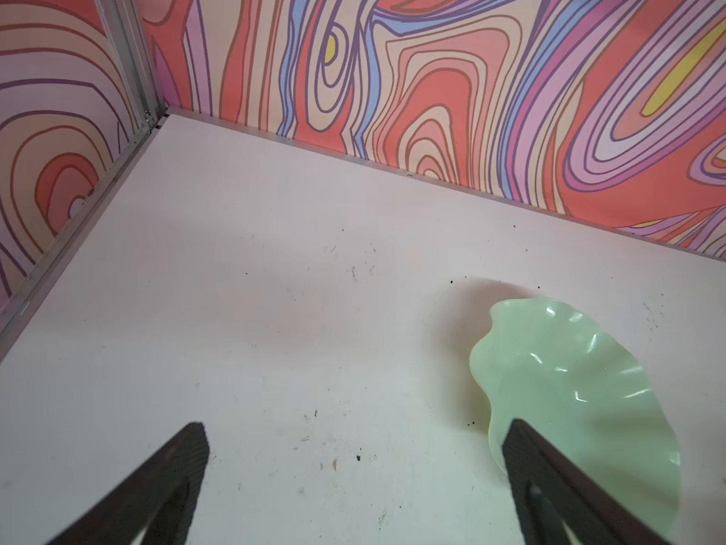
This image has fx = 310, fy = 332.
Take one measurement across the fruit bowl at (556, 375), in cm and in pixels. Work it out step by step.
Real size ≈ 23.0 cm
Opposite edges: (470, 360), (678, 446)
Size in pixels = √((678 − 470)² + (446 − 360)²) = 225 px
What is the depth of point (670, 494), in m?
0.291
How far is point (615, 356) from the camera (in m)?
0.361
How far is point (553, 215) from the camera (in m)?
0.602
